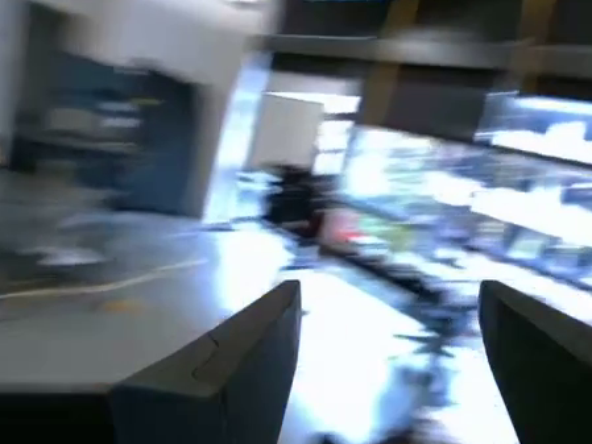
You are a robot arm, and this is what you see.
Prompt: The point at x=272, y=179: less than 5 m from camera? Answer in JSON.
Response: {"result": true}

Prompt: Of the point at x=240, y=306 and the point at x=212, y=42, which lies nearer to the camera? Answer in JSON.
Response: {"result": "point at x=240, y=306"}

Prompt: What's the spatial distance between the point at x=181, y=119 and the point at x=272, y=179 in meters? Answer in JSON.
Response: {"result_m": 2.45}

Prompt: Length of the straight line joining the point at x=212, y=42 and the point at x=591, y=264 in meters? Answer in JSON.
Response: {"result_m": 4.15}

Prompt: Estimate the camera's range to the point at x=181, y=119. Give it in meters. Answer in JSON.
Response: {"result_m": 4.65}

Prompt: Guess how far the point at x=284, y=87 is from the lens. Give it in meters. Answer in JSON.
Response: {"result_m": 4.62}

Prompt: Can you tell how far the point at x=549, y=231 is from the camera in meters? Answer in JSON.
Response: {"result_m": 2.87}

